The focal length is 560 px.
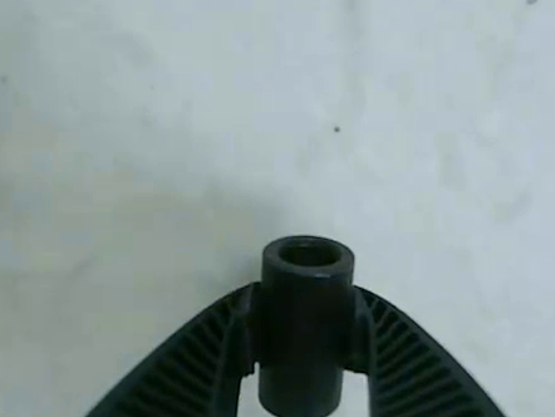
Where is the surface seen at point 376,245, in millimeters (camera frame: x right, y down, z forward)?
(26, 10, 148)

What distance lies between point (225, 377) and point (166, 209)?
0.055m

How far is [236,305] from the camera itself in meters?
0.125

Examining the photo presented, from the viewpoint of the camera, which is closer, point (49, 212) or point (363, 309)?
point (363, 309)

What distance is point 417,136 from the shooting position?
14.1 cm

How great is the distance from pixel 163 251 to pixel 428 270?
0.230 feet

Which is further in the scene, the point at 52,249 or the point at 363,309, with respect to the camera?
the point at 52,249

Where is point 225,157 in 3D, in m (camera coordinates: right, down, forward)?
(-0.013, -0.013, 0.143)

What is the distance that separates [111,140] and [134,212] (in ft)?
0.061

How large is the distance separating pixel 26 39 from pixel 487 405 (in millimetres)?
124

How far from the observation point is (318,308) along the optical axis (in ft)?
0.384

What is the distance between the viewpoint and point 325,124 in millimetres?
140

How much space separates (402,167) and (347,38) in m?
0.034

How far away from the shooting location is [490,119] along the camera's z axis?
141 millimetres

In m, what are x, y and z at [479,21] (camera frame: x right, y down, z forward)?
(0.048, -0.044, 0.134)

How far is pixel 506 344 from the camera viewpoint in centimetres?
15.4

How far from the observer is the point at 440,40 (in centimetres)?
13.5

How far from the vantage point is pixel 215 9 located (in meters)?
0.132

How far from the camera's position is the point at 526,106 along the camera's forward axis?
0.140 meters
